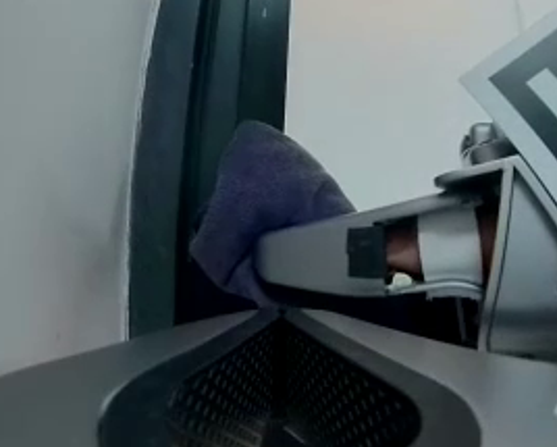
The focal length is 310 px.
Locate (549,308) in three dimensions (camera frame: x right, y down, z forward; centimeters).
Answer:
(7.2, 2.6, 6.9)

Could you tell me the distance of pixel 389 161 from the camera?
323 millimetres

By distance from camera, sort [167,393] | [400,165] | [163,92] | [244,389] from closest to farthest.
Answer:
[167,393] → [244,389] → [163,92] → [400,165]

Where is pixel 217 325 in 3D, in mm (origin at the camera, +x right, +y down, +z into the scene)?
(-20, 34, 103)

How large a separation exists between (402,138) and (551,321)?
28.8 centimetres

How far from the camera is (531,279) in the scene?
0.072 m

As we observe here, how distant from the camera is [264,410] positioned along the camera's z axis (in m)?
0.109

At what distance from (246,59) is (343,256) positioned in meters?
0.158

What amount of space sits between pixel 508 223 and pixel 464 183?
0.065 ft

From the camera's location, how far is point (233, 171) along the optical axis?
5.76 inches

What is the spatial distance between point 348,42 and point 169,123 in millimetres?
228

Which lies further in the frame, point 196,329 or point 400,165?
point 400,165

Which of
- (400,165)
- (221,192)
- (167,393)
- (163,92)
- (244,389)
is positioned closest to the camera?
(167,393)

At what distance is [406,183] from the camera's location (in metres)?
0.330

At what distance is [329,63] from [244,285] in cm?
25.3

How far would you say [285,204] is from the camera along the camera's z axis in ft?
0.485

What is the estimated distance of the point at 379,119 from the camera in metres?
0.315

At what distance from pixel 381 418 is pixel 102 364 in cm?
7.0

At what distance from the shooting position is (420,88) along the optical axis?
1.059 ft

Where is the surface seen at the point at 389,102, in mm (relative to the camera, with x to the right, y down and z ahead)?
(124, -130, 316)

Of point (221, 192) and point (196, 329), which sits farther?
point (221, 192)

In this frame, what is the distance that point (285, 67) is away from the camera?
0.209m

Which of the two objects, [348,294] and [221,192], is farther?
[221,192]
